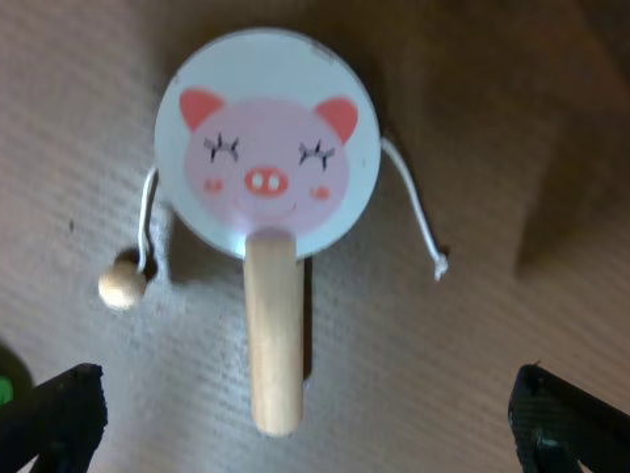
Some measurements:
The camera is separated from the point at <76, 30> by 92 mm.
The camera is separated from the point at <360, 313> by 122 mm.
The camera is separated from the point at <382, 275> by 116 mm.
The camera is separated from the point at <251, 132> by 90 mm.
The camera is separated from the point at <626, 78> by 94 mm.
